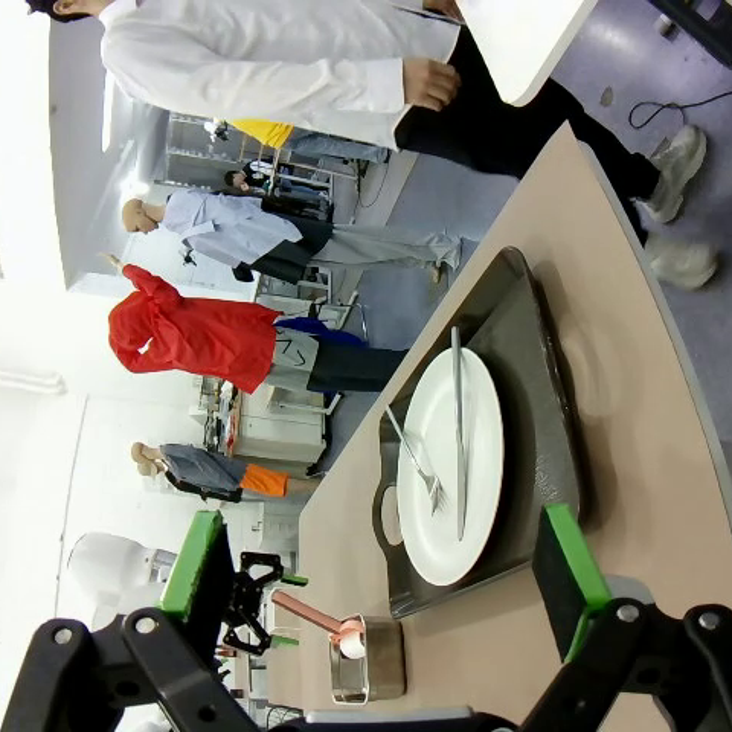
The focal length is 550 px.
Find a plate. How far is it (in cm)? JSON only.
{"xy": [449, 467], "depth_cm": 59.7}
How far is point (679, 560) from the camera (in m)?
0.303
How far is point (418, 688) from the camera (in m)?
0.599
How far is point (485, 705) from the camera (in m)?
0.464
